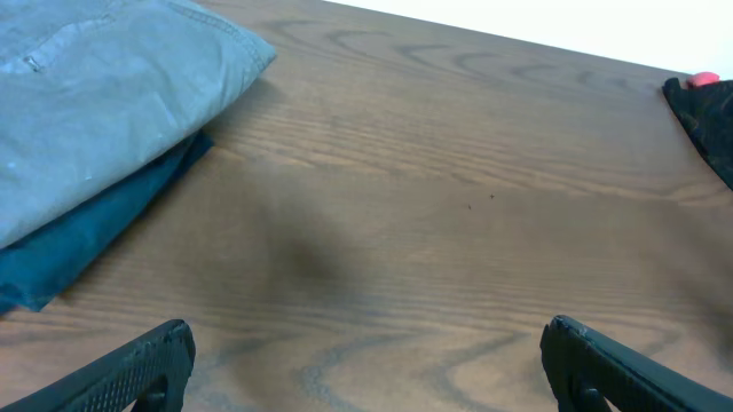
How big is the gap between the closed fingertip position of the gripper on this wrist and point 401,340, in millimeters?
254

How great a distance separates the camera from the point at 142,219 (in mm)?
337

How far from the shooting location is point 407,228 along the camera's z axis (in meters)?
0.398

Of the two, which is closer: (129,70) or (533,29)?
(129,70)

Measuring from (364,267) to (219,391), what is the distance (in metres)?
0.160

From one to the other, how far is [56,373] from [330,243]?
0.228 metres

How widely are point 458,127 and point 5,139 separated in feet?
1.475

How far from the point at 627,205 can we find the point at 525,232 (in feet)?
0.604

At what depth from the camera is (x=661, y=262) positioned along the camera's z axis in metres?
0.460

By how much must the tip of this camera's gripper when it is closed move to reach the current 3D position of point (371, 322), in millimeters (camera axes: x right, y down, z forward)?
(3, 70, 240)

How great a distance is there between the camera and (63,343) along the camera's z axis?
27.3 cm

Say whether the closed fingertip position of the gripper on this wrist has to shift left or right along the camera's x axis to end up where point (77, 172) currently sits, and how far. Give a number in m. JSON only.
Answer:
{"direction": "left", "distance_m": 0.189}

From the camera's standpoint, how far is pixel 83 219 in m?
0.259

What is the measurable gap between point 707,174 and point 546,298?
428 mm

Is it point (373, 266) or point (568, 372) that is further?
point (373, 266)

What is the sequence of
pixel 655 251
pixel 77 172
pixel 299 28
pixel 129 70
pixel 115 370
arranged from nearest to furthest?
pixel 115 370
pixel 77 172
pixel 129 70
pixel 655 251
pixel 299 28

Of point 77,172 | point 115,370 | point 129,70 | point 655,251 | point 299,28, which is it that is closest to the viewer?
point 115,370

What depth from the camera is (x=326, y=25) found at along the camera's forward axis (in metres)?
0.562

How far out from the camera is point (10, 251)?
8.89 inches

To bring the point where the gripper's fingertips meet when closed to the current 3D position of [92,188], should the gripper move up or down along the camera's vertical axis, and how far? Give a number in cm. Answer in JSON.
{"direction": "up", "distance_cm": 4.6}

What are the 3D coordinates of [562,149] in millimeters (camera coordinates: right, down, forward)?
(279, -83, 534)

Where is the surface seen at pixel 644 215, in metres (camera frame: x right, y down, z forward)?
(0.373, 0.012, 0.500)

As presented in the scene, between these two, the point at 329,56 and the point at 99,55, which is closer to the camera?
the point at 99,55

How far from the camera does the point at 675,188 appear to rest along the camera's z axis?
1.799ft

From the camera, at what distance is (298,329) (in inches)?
12.49

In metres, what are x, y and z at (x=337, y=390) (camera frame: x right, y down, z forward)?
(-0.026, 0.148, 0.298)

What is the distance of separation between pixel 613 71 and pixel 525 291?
55.0cm
